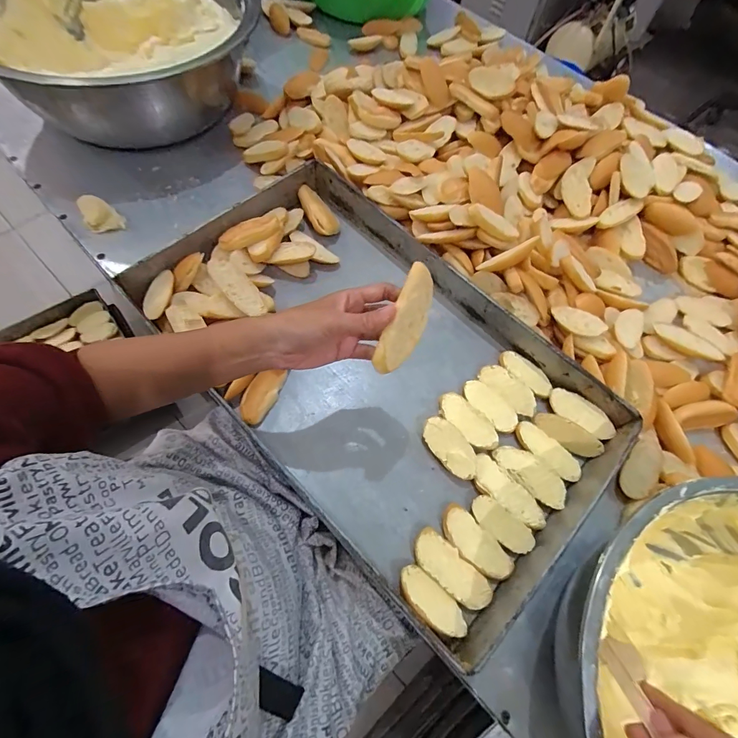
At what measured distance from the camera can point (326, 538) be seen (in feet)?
1.55

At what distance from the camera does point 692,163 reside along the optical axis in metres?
0.69

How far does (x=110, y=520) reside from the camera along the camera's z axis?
22.0 centimetres

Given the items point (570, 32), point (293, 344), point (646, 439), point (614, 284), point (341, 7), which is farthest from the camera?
point (570, 32)

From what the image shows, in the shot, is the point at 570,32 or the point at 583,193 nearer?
the point at 583,193

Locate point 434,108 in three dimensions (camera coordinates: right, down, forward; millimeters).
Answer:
(122, -489, 715)

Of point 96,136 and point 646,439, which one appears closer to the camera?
point 646,439

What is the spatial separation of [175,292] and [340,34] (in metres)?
0.77

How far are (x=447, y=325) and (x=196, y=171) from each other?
519 millimetres

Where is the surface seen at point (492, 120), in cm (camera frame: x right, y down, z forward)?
(23.0, -46.4, 71.0)

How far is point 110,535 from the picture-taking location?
21.8cm

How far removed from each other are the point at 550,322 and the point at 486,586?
368 mm

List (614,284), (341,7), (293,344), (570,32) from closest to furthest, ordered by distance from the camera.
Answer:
(293,344) < (614,284) < (341,7) < (570,32)

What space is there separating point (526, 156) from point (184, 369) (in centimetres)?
67.8

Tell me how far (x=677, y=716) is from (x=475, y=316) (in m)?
0.45

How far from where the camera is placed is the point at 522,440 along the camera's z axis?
504 millimetres

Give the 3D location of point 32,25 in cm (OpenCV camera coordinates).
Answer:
(-60.6, -61.9, 68.5)

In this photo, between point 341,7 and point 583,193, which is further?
point 341,7

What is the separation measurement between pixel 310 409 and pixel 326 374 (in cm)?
5.4

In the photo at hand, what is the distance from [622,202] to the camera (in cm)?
65.7

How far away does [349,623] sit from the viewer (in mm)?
422

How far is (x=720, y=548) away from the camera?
45.8cm

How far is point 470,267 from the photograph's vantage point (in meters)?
0.56
